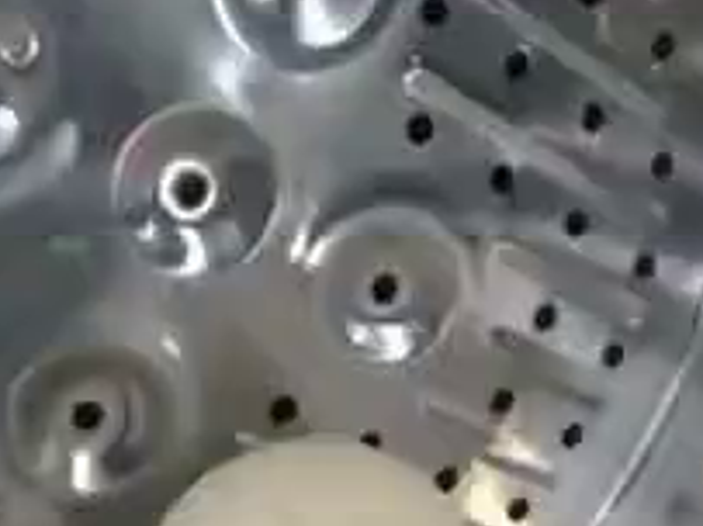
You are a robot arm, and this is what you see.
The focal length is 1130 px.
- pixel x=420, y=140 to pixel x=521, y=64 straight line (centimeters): 3
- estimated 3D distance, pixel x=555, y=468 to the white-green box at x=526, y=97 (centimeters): White-green box not visible
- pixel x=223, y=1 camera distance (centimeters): 23
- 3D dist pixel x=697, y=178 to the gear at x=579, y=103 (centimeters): Gear not visible
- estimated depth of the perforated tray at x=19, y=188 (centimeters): 22
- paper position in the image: Not in the image
